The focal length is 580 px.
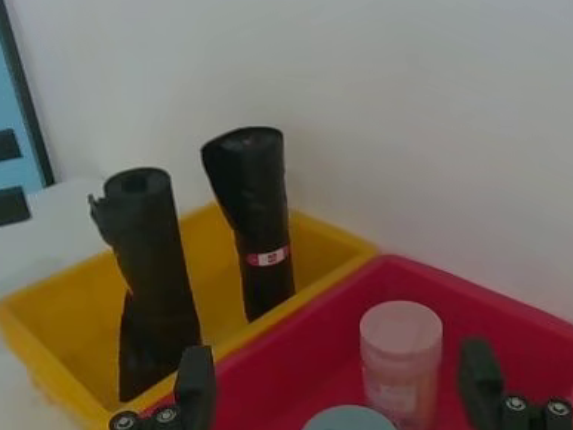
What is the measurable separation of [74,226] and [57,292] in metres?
0.200

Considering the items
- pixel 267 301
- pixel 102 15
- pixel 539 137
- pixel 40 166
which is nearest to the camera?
pixel 539 137

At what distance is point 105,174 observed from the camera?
745 millimetres

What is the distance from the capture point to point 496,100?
0.341 m

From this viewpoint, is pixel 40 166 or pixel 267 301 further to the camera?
pixel 40 166

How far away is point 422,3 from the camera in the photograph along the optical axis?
1.154ft

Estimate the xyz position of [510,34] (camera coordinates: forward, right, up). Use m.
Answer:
(0.321, 0.125, 0.101)

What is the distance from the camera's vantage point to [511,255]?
0.371 metres

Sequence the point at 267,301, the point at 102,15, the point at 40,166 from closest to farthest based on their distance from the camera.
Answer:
the point at 267,301 < the point at 102,15 < the point at 40,166

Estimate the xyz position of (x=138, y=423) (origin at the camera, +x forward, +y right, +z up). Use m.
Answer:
(0.145, -0.037, -0.052)

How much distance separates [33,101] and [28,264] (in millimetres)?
338

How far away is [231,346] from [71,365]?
0.170 metres

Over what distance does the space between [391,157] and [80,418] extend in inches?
10.25

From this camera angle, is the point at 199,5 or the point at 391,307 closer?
the point at 391,307

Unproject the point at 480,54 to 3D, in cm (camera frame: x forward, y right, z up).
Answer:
(33.7, 11.4, 9.4)

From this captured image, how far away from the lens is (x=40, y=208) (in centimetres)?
67.8

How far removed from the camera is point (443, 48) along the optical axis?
1.159 feet

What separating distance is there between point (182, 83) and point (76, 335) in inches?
9.75

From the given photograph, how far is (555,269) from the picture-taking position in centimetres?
35.1

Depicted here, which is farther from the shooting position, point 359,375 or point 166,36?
point 166,36

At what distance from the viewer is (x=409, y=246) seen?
1.418 feet

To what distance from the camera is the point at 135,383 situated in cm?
40.5

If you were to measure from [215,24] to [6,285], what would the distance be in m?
0.312
